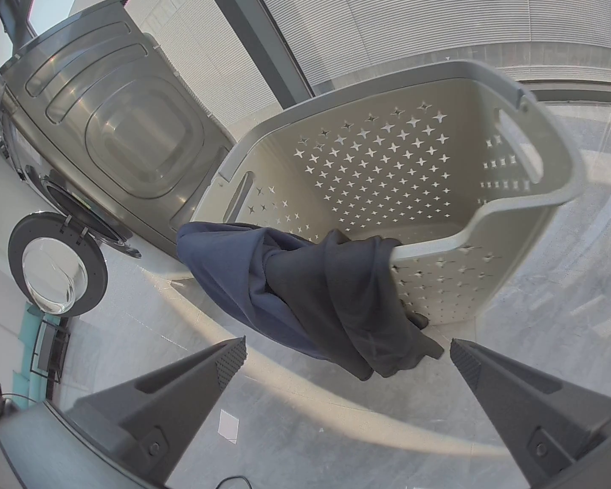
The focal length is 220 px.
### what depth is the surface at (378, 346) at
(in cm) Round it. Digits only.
18

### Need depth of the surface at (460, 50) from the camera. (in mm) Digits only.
485

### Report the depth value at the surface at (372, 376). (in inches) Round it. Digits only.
15

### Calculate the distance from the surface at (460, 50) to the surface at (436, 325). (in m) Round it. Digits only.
0.91

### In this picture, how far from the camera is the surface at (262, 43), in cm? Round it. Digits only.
55

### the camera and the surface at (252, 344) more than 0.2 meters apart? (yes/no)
yes

